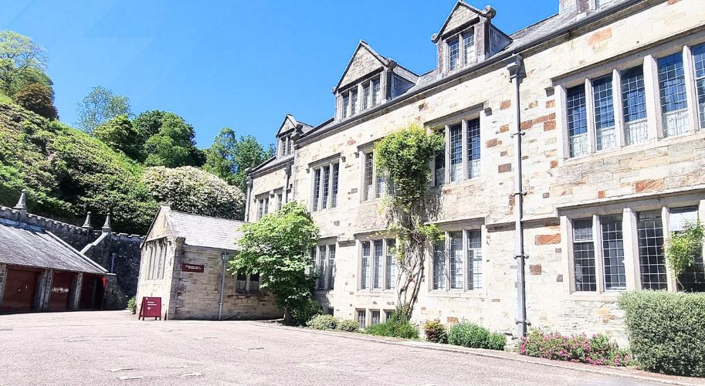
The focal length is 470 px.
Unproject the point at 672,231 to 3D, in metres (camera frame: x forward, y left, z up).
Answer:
(10.55, -7.12, -0.87)

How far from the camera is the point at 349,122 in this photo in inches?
810

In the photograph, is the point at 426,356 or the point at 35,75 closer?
the point at 426,356

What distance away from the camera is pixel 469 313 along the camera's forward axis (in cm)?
1417

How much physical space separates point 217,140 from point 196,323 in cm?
5198

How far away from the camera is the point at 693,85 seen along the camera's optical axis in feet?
35.2

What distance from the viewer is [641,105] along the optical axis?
38.3ft

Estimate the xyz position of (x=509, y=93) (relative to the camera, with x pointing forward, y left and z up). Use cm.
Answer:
(1453, -481, 307)

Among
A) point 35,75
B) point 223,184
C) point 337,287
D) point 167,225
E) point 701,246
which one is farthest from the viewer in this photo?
point 35,75

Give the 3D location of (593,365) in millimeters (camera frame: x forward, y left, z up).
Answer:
(10320, -5248, -3759)

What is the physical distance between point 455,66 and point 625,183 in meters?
7.78

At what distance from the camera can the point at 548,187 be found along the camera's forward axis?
12.9 m

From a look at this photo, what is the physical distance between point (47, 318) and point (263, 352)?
16.6 meters

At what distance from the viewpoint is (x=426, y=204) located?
1639cm

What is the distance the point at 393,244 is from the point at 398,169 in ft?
9.59

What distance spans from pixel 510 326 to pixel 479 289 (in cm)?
158

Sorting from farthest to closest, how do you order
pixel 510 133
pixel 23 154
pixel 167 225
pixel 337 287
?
pixel 23 154 → pixel 167 225 → pixel 337 287 → pixel 510 133

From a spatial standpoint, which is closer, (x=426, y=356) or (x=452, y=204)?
(x=426, y=356)

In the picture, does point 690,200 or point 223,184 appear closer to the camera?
point 690,200

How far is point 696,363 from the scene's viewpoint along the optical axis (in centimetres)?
878

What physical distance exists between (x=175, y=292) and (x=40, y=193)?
80.3 ft

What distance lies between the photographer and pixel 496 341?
12.9m

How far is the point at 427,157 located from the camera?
16438mm
